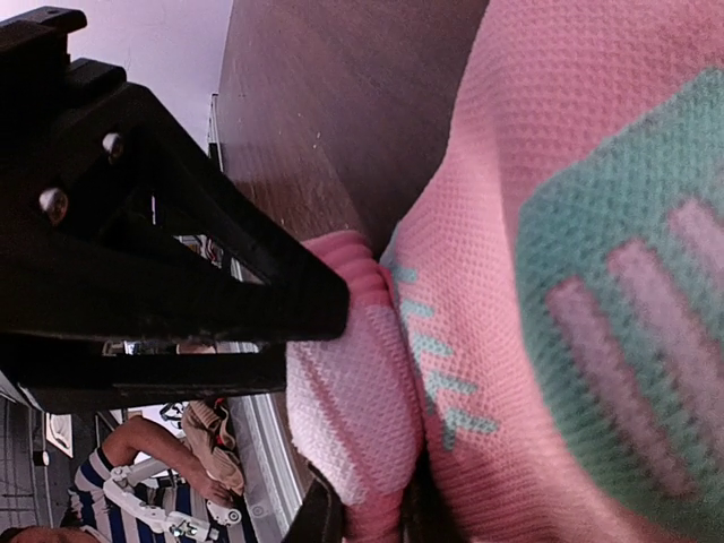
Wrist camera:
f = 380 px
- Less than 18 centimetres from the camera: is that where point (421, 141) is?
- yes
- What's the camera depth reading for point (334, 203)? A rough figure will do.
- 13 centimetres
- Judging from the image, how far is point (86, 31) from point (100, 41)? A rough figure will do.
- 3 centimetres
